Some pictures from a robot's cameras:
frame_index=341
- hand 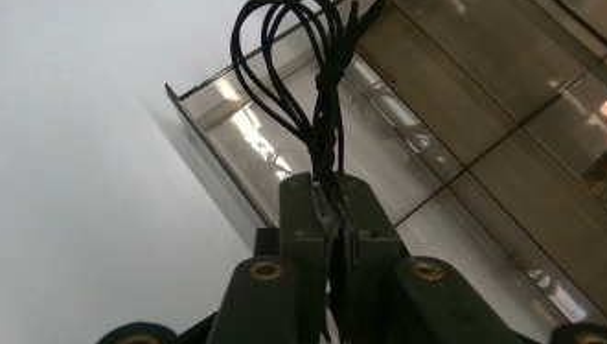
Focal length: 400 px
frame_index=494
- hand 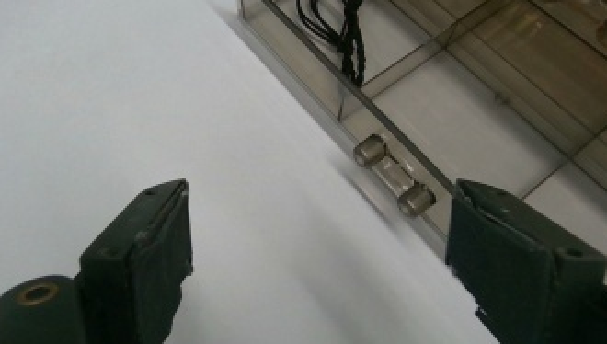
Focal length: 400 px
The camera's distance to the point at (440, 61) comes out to 197 mm.
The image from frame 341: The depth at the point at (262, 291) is 65 mm.
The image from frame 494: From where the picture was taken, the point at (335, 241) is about 159 mm away.
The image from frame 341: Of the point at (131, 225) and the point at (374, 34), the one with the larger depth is the point at (374, 34).
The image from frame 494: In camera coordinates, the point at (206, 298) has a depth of 148 mm.
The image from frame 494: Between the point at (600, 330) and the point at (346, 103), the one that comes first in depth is the point at (600, 330).
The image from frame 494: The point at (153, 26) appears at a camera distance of 199 mm.
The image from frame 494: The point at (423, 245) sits 160 mm from the camera.
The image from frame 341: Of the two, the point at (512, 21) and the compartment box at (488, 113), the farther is the compartment box at (488, 113).
